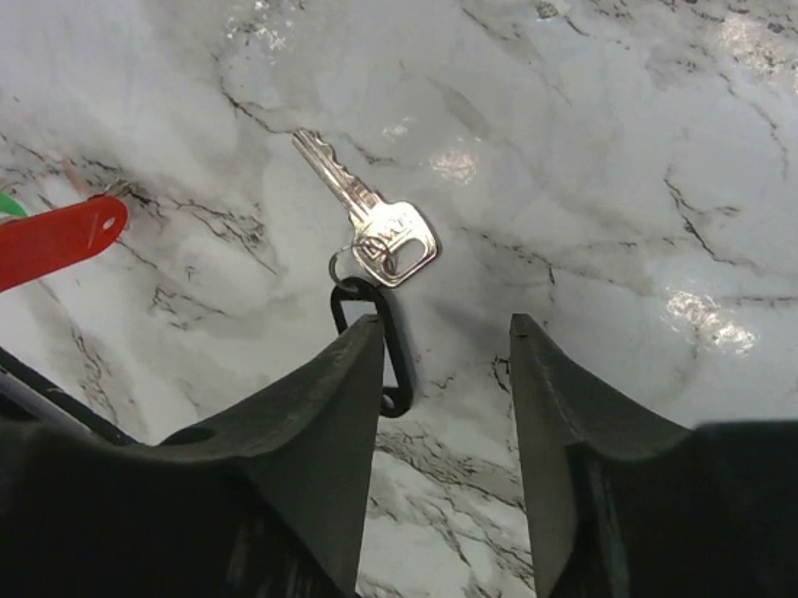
If columns are counted from the image's left edge, is the red curved tag seen at (44, 243)'s column number minus the silver key seen at (395, 227)'s negative or positive?
negative
Which direction should a lid resting on the red curved tag seen at (44, 243) be shifted in the image to cover the silver key seen at (395, 227) instead, right or left?
right
